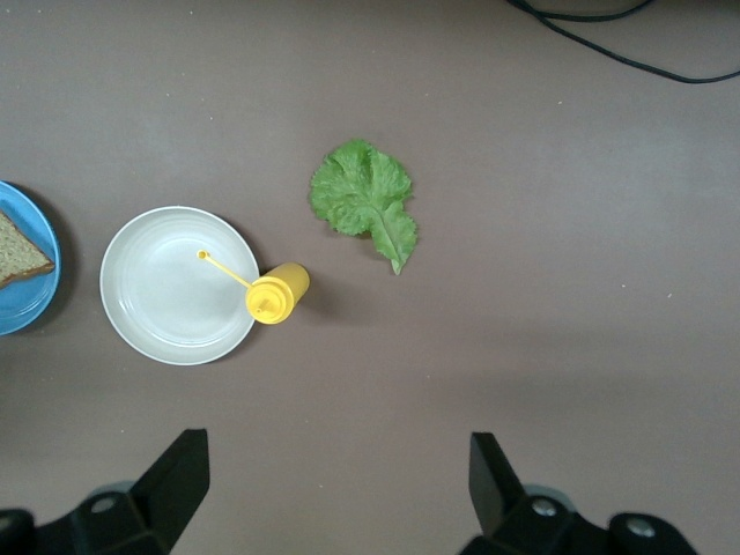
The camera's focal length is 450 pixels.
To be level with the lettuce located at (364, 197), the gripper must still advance 40 centimeters.
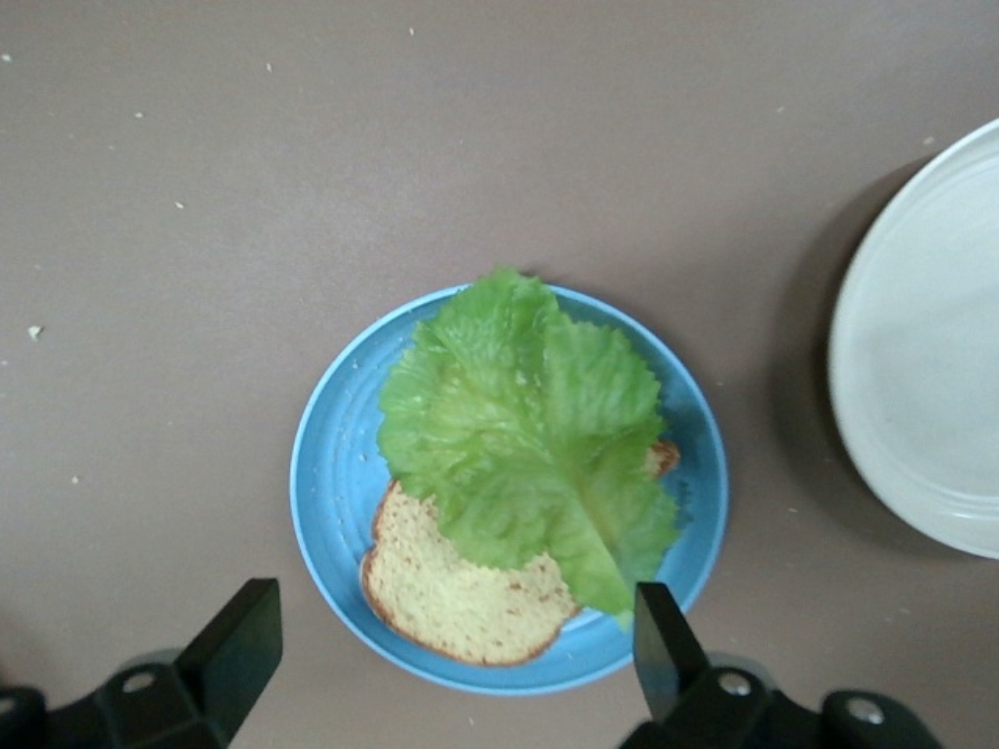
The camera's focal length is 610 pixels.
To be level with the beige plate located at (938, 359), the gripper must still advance 12 centimeters.
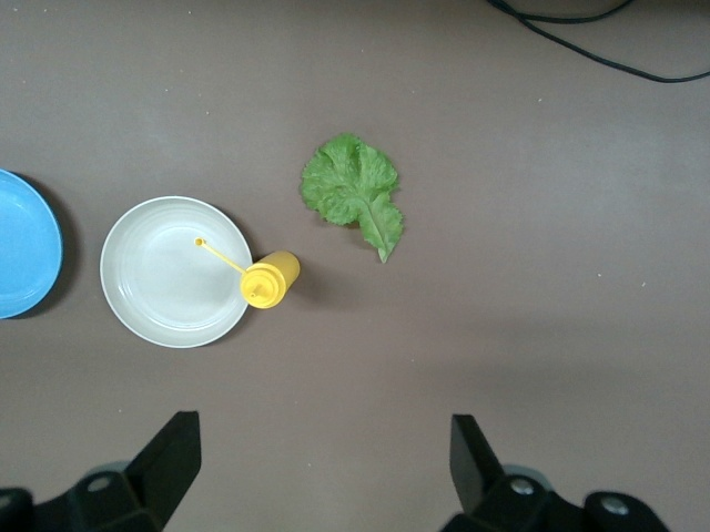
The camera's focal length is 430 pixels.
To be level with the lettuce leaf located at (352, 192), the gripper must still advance 41 centimeters.
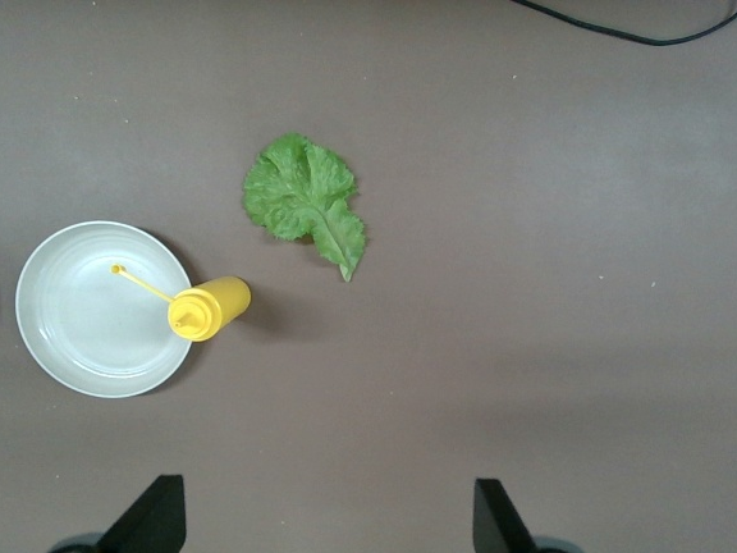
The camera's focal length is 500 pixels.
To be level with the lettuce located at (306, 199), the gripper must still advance 40 centimeters.
